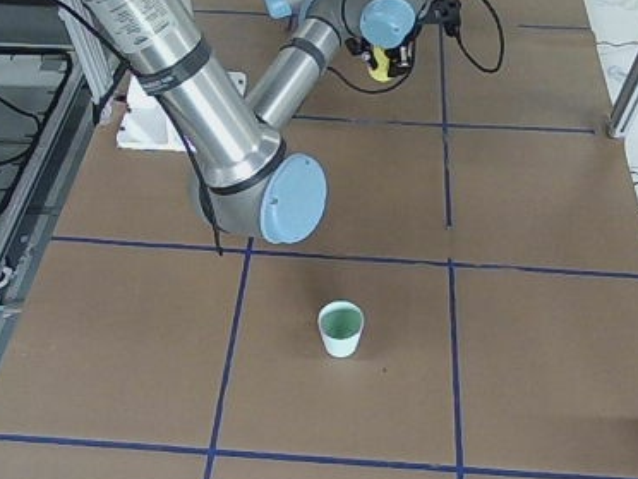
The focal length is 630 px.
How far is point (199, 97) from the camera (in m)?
0.731
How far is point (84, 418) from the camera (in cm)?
105.8
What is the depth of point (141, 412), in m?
1.060
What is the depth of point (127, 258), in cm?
124.3
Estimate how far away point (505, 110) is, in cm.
149.9
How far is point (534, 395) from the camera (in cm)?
108.2
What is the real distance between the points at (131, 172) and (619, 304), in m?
1.031
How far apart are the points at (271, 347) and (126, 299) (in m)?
0.297
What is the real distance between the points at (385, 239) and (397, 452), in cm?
43.5
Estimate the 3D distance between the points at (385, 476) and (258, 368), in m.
0.285
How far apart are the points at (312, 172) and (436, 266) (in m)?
0.483
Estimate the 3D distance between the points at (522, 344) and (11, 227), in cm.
185.2
